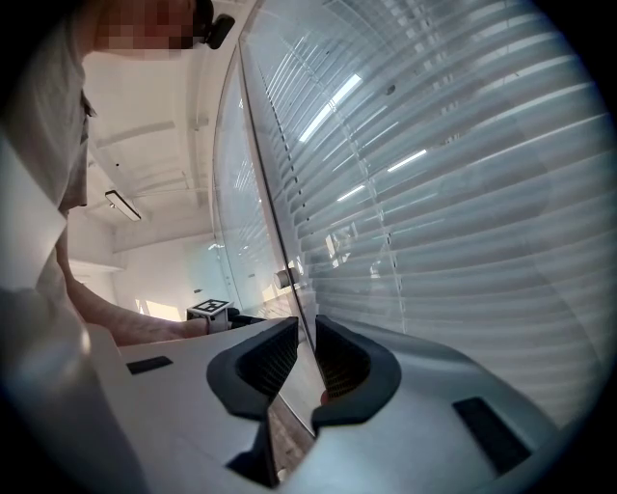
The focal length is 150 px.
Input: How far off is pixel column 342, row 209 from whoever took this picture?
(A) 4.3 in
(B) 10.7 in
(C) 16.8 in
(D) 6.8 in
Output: (D) 6.8 in
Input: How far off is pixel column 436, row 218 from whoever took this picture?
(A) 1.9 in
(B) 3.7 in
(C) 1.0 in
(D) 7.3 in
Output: (B) 3.7 in
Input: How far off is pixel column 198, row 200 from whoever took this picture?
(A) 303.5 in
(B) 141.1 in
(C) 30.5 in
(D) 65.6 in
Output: (B) 141.1 in
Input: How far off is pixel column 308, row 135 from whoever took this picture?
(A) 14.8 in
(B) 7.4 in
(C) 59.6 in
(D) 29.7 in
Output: (B) 7.4 in
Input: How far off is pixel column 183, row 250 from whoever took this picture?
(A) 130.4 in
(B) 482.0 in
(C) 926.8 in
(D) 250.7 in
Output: (A) 130.4 in
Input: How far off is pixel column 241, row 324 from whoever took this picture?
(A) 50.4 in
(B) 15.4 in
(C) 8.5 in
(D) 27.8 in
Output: (C) 8.5 in
